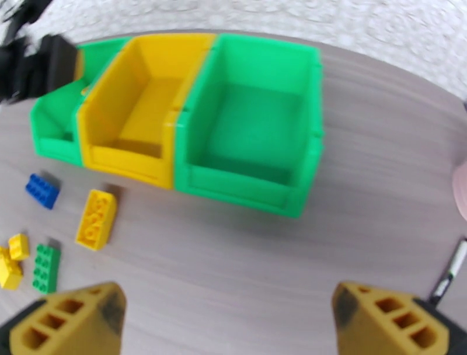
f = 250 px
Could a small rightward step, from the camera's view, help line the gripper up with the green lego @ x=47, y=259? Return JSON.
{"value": "no"}

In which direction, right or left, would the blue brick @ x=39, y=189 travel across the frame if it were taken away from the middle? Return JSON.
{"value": "left"}

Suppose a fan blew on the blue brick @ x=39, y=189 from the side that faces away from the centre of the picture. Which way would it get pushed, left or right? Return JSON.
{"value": "right"}

